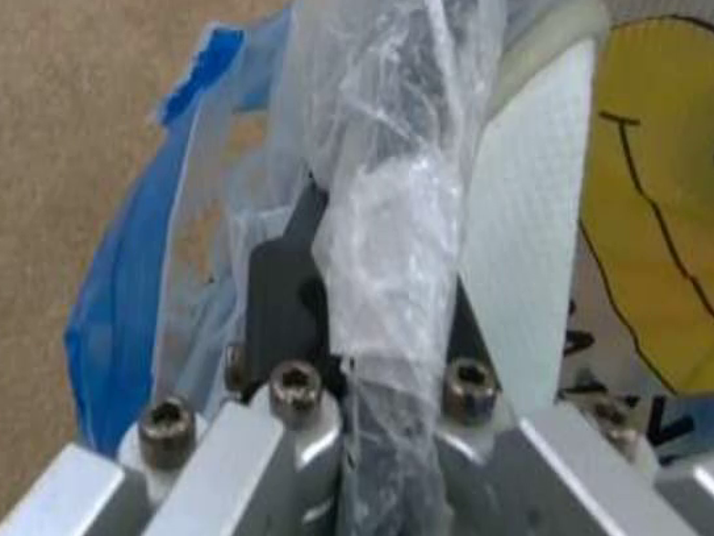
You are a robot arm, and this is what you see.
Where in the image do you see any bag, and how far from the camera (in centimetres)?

401,191, 10.5 centimeters

